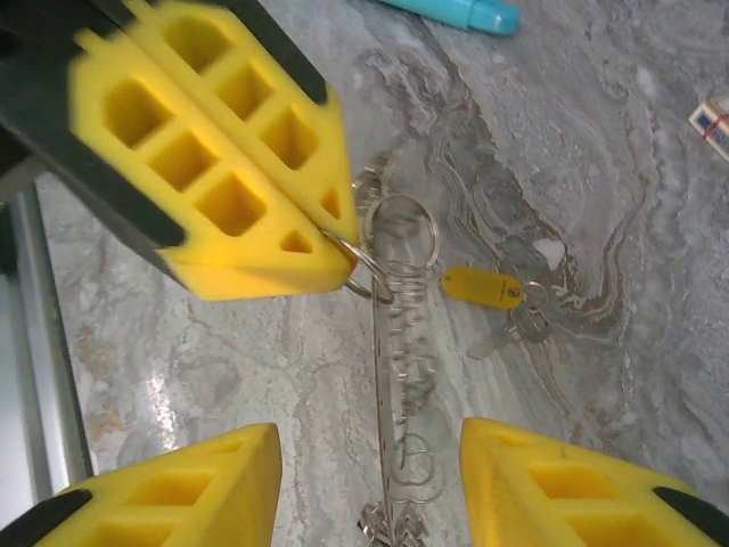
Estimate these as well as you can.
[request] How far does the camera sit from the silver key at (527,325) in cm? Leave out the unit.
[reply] 25.9
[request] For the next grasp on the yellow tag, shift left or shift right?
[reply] right
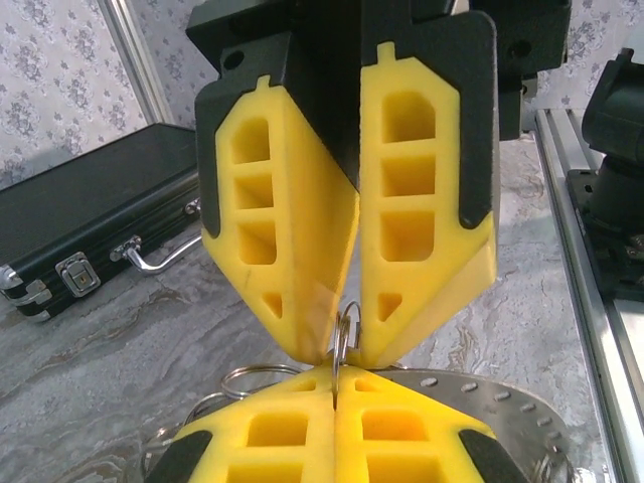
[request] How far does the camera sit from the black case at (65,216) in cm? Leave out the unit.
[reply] 39.4
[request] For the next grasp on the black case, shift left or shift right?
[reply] left
